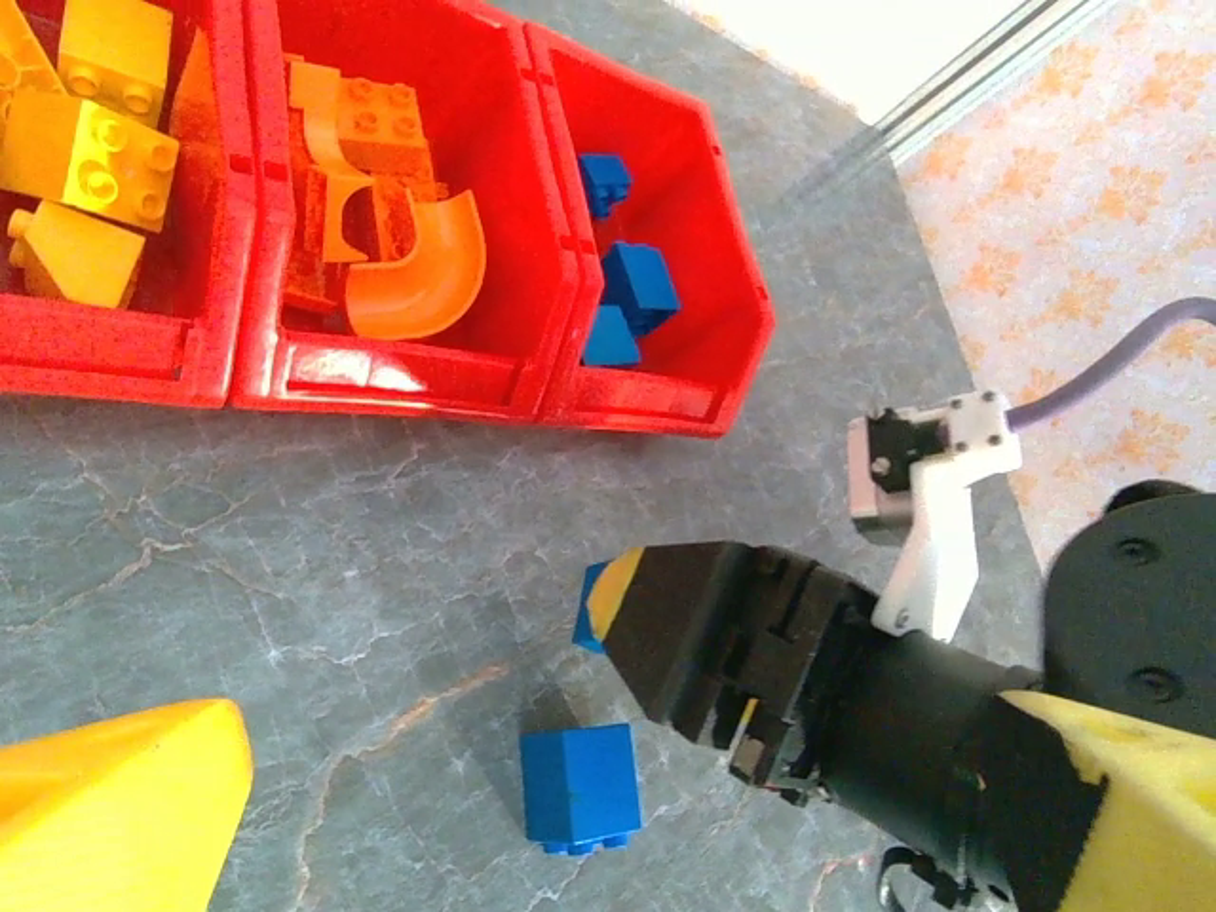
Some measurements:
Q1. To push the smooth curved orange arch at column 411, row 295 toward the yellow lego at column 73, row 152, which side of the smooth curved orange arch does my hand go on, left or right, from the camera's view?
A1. Right

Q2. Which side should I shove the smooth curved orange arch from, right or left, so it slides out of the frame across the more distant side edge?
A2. Left

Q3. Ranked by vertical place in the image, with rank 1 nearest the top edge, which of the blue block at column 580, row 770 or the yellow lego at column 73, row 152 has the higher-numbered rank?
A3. The blue block

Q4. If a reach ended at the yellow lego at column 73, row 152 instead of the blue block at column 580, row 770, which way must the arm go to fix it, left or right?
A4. Right

